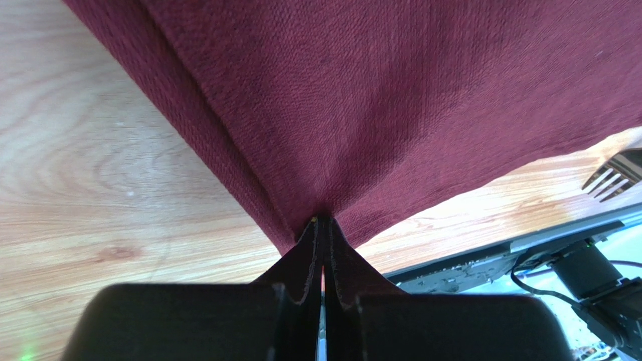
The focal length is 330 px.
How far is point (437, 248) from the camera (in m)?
0.279
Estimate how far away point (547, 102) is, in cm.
15.1
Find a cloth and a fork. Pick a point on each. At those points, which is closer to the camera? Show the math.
Cloth: at (355, 107), depth ≈ 11.2 cm
Fork: at (623, 167), depth ≈ 24.7 cm
Compare the depths: 11.2 < 24.7
Closer to the camera: cloth
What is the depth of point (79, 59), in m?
0.072
